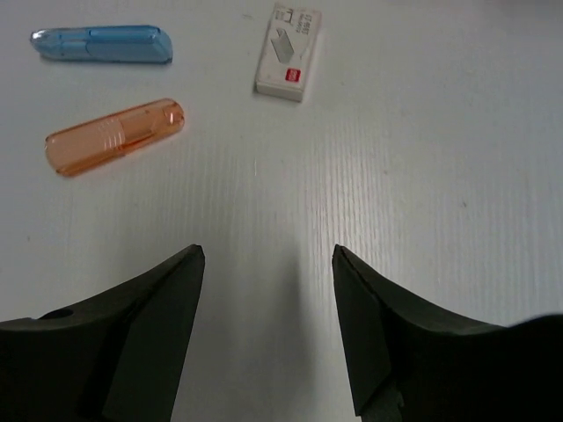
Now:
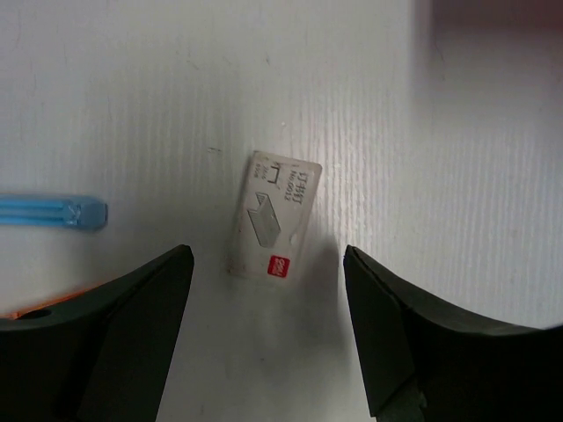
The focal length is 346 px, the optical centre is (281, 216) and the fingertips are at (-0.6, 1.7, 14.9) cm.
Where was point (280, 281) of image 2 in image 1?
[294, 86]
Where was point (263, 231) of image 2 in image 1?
[282, 53]
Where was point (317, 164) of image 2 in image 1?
[318, 12]
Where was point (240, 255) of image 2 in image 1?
[266, 69]
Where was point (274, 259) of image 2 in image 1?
[290, 71]
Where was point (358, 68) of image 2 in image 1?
out of view
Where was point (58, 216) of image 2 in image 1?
[135, 50]
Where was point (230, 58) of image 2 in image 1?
out of view
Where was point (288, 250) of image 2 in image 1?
[299, 64]
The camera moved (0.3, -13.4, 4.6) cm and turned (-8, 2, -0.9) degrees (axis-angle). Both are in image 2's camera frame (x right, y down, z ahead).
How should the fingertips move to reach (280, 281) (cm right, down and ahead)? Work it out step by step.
Match in image 1: (294, 86)
Lens distortion: small
With the camera's turn undone = (294, 86) rotated by (8, -2, 0.9) degrees = (285, 28)
Shift in y = 28 - 281 = -253 px
Pixels from centre = 28 - 216 = -188 px
Depth = (focal length * move down - pixels from centre * move ahead) / shift = (346 * (-13.4) - (-188) * 4.6) / (-253) = (-4636.4 - (-864.8)) / (-253) = -3771.6 / (-253) = 14.9 cm
Right of the camera = (x - centre x) * depth / focal length = (280 - 281) * 14.9 / 346 = 0.0 cm
Down from the camera = (y - centre y) * depth / focal length = (281 - 216) * 14.9 / 346 = 2.8 cm
Offset = (right, down, depth) - fingertips = (0.0, 2.8, 14.9) - (-0.6, 1.7, 14.9) = (0.6, 1.1, 0.0) cm
Between the fingers? yes
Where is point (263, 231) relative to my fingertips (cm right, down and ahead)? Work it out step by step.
Match in image 1: (282, 53)
Lens distortion: small
With the camera's turn undone = (282, 53) rotated by (8, -2, 0.9) degrees = (273, -11)
Shift in y = -11 - 231 = -242 px
Pixels from centre = -11 - 216 = -227 px
Depth = (focal length * move down - pixels from centre * move ahead) / shift = (346 * (-13.4) - (-227) * 4.6) / (-242) = (-4636.4 - (-1044.2)) / (-242) = -3592.2 / (-242) = 14.8 cm
Right of the camera = (x - centre x) * depth / focal length = (263 - 281) * 14.8 / 346 = -0.8 cm
Down from the camera = (y - centre y) * depth / focal length = (231 - 216) * 14.8 / 346 = 0.6 cm
Offset = (right, down, depth) - fingertips = (-0.8, 0.6, 14.8) - (-0.6, 1.7, 14.9) = (-0.2, -1.1, -0.1) cm
Between the fingers? maybe
